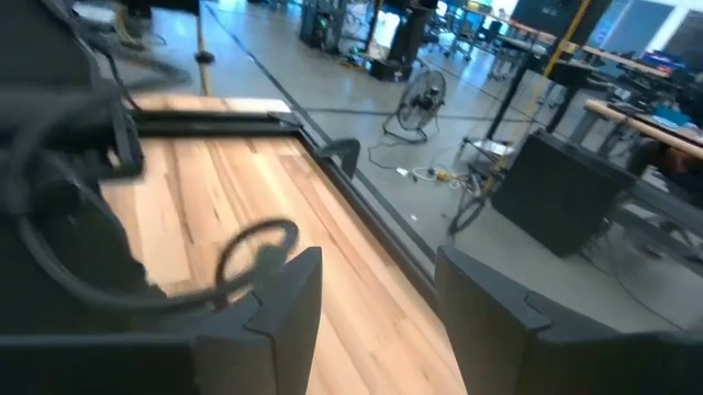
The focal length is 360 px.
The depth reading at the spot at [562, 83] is 2.448 m.
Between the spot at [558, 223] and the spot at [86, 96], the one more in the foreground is the spot at [86, 96].
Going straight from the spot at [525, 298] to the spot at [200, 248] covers 0.407 m.
